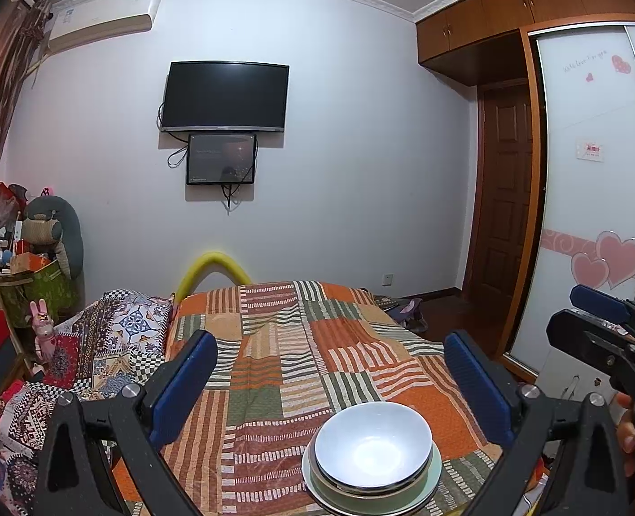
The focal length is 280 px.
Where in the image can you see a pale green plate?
(428, 486)

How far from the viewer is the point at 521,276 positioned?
119.8cm

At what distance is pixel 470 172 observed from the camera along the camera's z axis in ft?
7.161

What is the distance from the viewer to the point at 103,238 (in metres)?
1.312

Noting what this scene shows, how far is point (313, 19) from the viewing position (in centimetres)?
137.9

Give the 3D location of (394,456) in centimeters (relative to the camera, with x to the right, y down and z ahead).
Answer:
(9.5, 25.6, 27.5)

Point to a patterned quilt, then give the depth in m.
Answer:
[106,335], 0.657 m

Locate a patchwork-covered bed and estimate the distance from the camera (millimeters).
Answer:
[286,345], 688 millimeters

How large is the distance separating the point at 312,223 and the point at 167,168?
98.9 centimetres

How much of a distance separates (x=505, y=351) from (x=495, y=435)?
5.639 ft

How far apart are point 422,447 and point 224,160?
1537mm

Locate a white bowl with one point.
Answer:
[373, 444]

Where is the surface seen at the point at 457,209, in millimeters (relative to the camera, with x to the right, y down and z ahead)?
(1266, -437, 2245)

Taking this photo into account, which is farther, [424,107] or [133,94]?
[424,107]

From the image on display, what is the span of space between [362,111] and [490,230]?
57.13 inches

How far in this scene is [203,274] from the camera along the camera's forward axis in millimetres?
1599

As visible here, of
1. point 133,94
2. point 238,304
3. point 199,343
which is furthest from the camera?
point 133,94

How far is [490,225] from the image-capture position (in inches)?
79.72

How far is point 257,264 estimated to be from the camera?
5.679 ft

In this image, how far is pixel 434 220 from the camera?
2170 mm
